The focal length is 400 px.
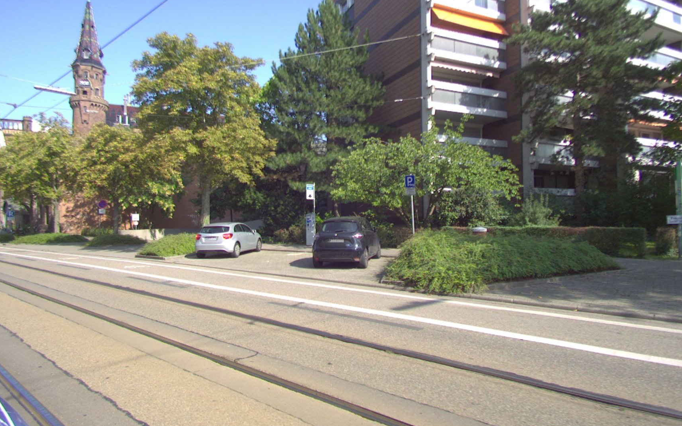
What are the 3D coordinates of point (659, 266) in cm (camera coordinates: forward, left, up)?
(1054, -804, -133)

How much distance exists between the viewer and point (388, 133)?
24.2m

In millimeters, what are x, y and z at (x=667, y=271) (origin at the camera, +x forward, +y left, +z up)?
(9797, -7654, -1344)

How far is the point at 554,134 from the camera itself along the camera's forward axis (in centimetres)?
2245

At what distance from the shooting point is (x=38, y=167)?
33.1 meters

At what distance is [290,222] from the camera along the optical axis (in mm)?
23391

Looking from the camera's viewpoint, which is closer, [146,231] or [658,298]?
[658,298]

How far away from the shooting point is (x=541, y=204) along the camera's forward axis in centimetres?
1716

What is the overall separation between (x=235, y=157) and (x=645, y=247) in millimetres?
15291

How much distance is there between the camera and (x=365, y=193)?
18184mm

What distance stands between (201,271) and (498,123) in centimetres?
1914

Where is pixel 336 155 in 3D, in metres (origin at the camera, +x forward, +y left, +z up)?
(21.15, 0.25, 2.95)

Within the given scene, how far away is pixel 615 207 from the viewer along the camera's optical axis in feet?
60.6

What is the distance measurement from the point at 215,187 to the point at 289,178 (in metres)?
4.22

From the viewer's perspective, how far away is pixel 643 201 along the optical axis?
18203 millimetres

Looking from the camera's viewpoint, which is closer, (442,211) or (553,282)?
(553,282)

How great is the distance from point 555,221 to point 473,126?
30.7 ft

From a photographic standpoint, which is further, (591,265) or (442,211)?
(442,211)

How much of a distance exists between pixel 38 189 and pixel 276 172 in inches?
956

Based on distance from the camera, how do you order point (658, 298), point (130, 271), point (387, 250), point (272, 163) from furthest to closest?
1. point (272, 163)
2. point (387, 250)
3. point (130, 271)
4. point (658, 298)

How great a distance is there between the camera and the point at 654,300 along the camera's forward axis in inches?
282

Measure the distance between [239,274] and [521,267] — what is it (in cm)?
769

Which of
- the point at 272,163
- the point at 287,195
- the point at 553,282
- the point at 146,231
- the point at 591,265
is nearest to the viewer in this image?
the point at 553,282
